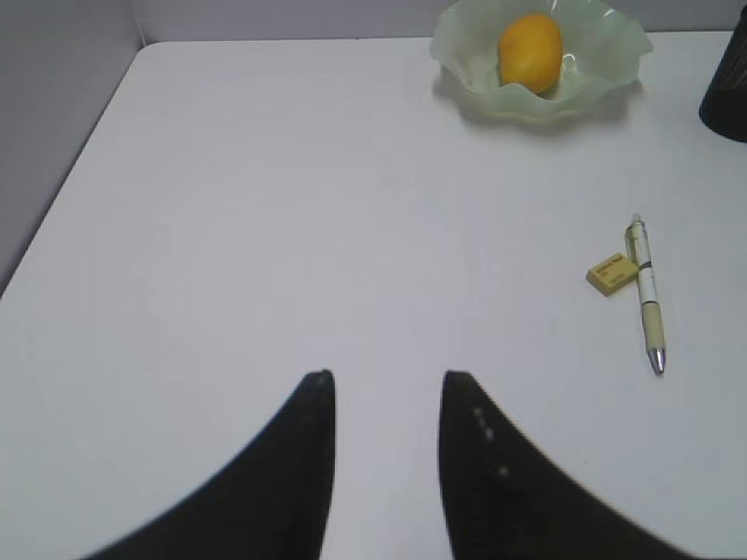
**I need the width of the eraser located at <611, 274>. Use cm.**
I'd put it at 2.2 cm.

